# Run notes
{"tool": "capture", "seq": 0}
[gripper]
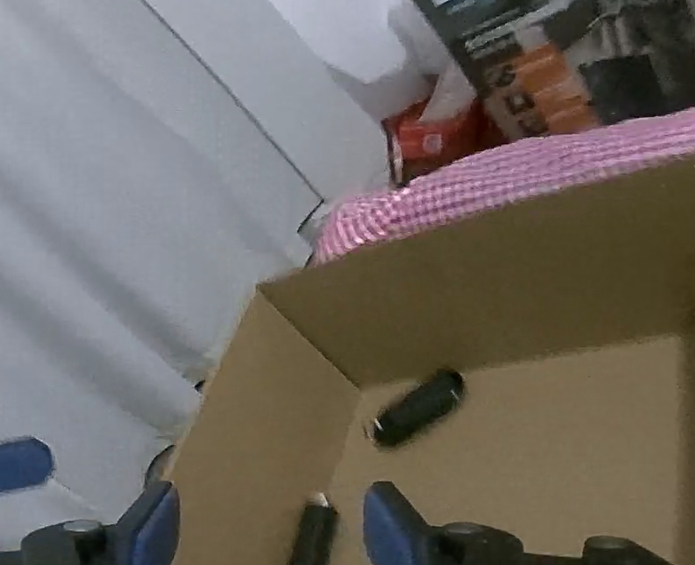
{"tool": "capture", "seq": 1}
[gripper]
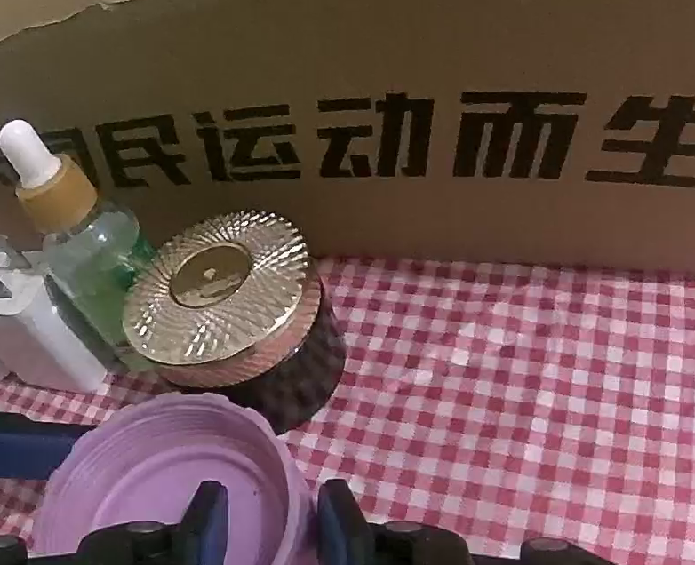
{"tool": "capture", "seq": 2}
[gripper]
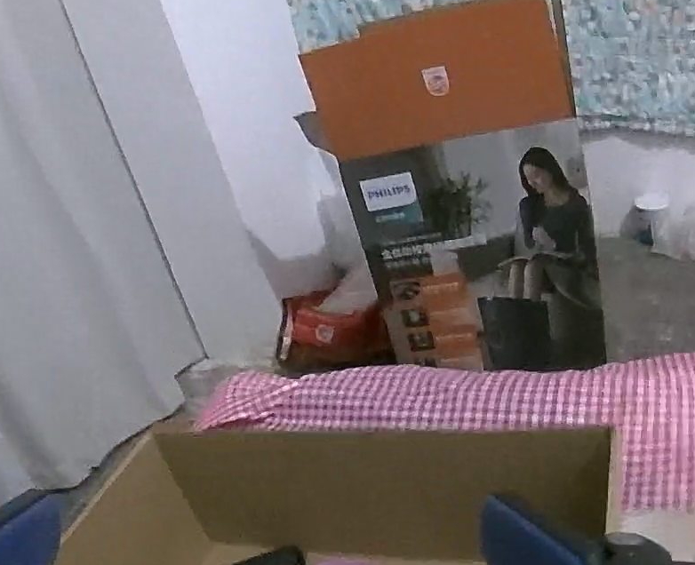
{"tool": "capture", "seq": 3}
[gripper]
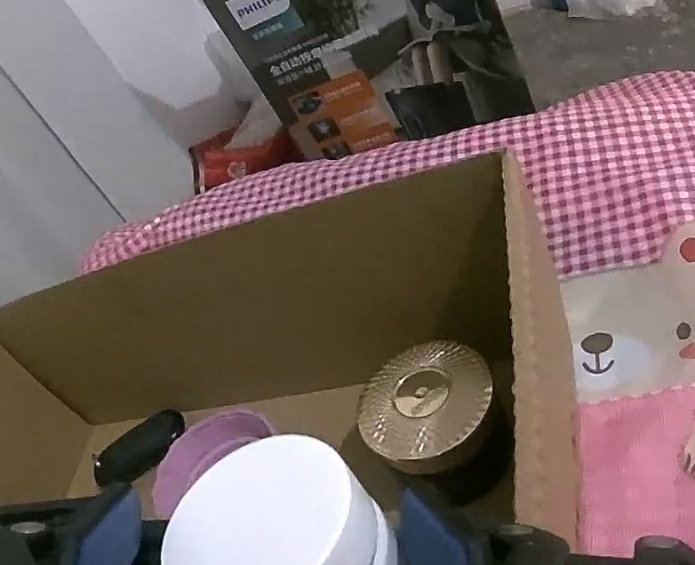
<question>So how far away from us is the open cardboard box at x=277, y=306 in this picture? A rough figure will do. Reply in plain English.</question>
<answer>It's 298 mm away.</answer>
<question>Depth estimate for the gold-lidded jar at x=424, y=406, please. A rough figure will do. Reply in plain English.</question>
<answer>About 252 mm from the camera.</answer>
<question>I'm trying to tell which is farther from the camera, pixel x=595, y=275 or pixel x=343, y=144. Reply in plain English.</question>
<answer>Pixel x=343, y=144 sits farther back.</answer>
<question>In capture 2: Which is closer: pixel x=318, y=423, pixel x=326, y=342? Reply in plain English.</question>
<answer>Pixel x=318, y=423 is nearer the lens.</answer>
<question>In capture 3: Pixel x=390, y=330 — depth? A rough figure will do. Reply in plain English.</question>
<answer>Approximately 298 mm.</answer>
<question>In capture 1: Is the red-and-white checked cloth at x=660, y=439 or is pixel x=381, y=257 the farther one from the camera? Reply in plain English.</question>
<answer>Pixel x=381, y=257 is farther.</answer>
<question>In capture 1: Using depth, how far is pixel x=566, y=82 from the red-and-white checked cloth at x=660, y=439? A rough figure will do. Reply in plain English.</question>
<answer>They're about 95 mm apart.</answer>
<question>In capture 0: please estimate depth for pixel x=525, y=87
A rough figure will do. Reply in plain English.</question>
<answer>About 1133 mm.</answer>
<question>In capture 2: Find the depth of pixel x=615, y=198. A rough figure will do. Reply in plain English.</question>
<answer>It's about 1705 mm away.</answer>
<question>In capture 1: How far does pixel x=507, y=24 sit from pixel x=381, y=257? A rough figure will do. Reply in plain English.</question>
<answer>Best guess: 101 mm.</answer>
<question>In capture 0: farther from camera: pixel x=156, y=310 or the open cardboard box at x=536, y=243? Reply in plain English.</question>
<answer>It would be pixel x=156, y=310.</answer>
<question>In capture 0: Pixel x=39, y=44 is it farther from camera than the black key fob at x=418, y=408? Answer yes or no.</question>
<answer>Yes</answer>
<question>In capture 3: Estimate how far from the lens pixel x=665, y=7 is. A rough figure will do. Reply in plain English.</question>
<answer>Roughly 1336 mm from the viewpoint.</answer>
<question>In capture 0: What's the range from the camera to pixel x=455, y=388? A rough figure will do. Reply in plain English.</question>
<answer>397 mm or so.</answer>
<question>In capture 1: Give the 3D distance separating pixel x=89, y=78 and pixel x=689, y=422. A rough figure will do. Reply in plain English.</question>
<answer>I'd say 203 mm.</answer>
